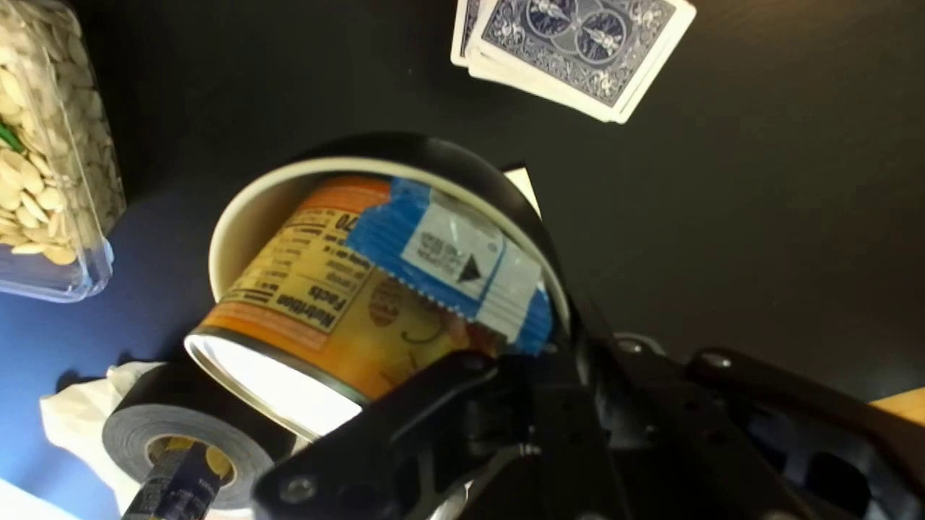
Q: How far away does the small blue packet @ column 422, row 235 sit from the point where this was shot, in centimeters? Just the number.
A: 13.0
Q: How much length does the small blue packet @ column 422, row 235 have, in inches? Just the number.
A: 2.1
